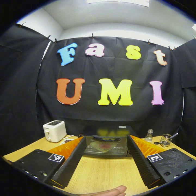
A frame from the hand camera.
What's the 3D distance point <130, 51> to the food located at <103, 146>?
1.064 meters
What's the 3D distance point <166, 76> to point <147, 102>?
0.454 meters
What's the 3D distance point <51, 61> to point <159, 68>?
1.306 meters
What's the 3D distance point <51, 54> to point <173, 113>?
1.741 meters
